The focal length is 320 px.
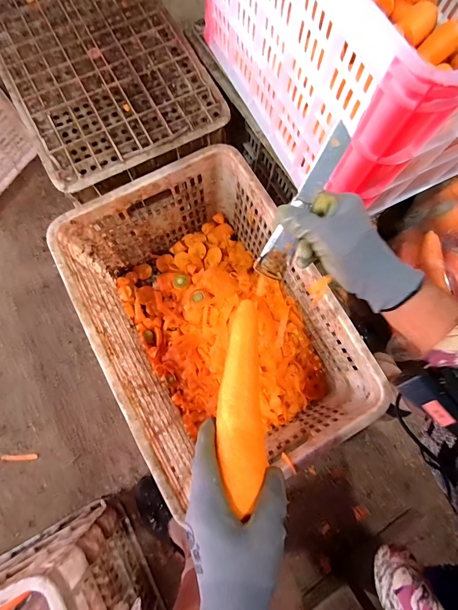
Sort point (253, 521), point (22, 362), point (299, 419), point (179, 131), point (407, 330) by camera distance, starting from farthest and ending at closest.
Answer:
point (22, 362) → point (299, 419) → point (179, 131) → point (407, 330) → point (253, 521)

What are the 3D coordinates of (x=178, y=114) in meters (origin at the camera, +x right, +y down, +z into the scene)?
(-0.091, -0.351, 0.572)

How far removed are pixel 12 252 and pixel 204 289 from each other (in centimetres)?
50.5

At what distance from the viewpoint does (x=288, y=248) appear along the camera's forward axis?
360mm

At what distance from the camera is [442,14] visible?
499mm

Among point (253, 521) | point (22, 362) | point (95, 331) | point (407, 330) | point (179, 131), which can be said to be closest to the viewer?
point (253, 521)

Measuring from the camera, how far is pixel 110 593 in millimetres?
511

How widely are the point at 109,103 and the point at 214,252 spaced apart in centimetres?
34.9

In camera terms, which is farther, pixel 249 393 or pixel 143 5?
pixel 143 5

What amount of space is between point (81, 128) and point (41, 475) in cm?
69.6

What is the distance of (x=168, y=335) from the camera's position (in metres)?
0.710

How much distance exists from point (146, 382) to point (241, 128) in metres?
0.546

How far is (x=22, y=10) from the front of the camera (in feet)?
1.983

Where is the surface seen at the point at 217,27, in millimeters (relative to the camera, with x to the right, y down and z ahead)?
(-20, -498, 552)

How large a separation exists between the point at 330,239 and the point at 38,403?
0.717m

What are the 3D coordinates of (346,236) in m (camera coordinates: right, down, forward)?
(0.114, -0.068, 0.305)

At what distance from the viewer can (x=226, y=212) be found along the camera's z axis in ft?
2.430

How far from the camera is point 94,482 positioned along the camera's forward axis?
68.9 cm

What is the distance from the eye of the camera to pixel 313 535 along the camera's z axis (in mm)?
678

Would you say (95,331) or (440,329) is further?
(95,331)

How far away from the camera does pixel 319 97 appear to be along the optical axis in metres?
0.403

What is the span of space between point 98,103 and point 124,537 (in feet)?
2.725
